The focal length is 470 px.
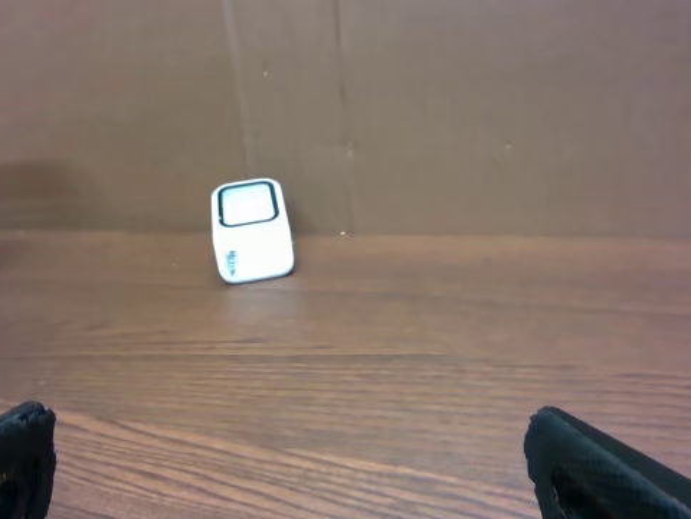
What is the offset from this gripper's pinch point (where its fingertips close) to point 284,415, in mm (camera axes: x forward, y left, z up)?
(254, 38, -83)

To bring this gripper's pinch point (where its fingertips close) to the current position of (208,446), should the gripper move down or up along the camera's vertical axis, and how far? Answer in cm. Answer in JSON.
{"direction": "down", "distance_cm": 9.9}

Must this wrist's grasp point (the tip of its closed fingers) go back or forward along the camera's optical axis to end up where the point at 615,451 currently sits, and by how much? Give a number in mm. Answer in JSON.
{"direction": "back", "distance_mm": 18}

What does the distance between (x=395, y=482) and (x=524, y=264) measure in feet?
1.047

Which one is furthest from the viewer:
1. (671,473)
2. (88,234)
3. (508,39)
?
(88,234)

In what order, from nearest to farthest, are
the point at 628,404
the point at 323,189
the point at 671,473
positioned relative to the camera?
the point at 671,473 → the point at 628,404 → the point at 323,189

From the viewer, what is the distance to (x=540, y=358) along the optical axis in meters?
0.390

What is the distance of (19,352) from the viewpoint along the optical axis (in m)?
0.444

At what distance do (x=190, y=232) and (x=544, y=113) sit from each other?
50.5 centimetres

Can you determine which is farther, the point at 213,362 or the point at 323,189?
the point at 323,189

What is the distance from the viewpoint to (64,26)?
62.5cm

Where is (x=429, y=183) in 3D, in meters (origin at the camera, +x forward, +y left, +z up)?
(0.599, -0.104, 0.095)

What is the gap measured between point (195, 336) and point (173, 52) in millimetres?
393

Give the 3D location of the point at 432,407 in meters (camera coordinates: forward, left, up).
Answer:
(0.349, -0.063, -0.108)

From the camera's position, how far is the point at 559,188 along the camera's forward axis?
56.6 centimetres

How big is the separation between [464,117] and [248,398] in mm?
396

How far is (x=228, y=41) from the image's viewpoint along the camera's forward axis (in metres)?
0.580

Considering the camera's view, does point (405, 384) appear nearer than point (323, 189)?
Yes

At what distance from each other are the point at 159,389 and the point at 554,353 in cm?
32.9

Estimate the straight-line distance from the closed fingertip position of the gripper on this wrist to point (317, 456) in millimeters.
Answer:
240

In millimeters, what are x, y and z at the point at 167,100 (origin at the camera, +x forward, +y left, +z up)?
(636, 251, 224)

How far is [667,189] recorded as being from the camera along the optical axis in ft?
1.771

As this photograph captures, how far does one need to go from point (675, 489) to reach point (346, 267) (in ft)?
1.634

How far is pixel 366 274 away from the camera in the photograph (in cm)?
53.9

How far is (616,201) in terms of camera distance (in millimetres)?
557

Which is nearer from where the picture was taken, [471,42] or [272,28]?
[471,42]

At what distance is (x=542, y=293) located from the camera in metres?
0.477
